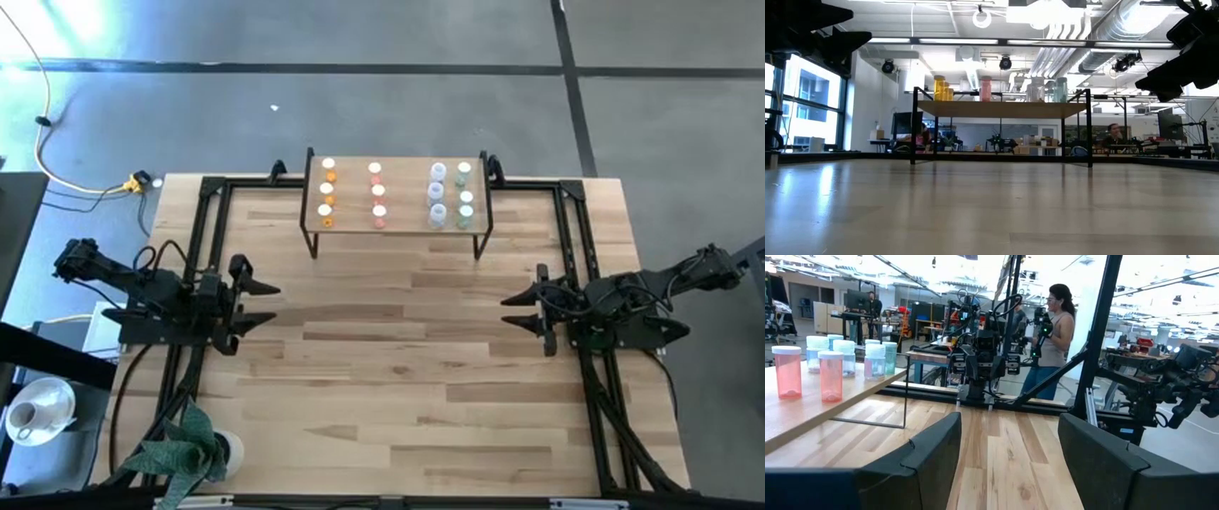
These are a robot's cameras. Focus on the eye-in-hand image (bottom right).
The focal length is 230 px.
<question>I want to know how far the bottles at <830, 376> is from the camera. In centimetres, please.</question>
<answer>Roughly 28.4 cm.</answer>
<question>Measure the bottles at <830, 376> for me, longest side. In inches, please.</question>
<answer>Roughly 2.5 in.</answer>
